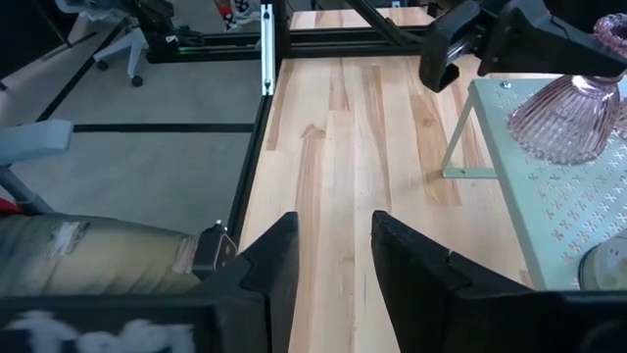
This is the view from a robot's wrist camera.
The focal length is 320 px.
**Need depth of the point at (561, 209) from the camera. Tell me briefly.**
It's about 22.1cm away.

**Need depth of the point at (580, 142) from the camera. Tell me briefly.**
It's about 24.0cm away.

**Need depth of the point at (23, 64) from the camera. Tell me briefly.**
It's about 212.6cm away.

**Need depth of the point at (274, 75) from the camera. Tell me briefly.**
It's about 57.3cm away.

